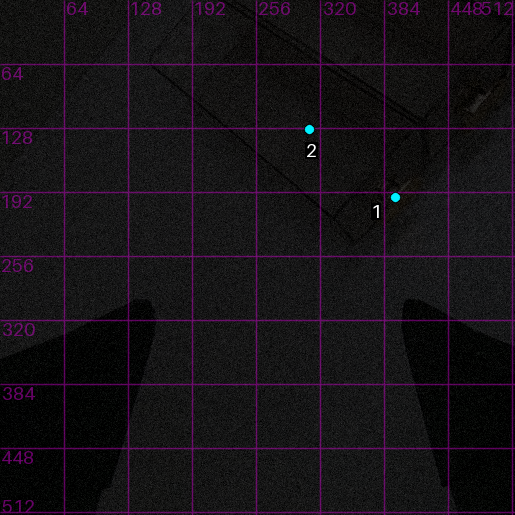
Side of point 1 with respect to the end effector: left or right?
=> Right.
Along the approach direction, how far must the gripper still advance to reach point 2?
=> 22.4 cm.
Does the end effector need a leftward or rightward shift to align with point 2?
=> Right.
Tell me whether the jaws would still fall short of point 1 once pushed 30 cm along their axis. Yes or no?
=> No.
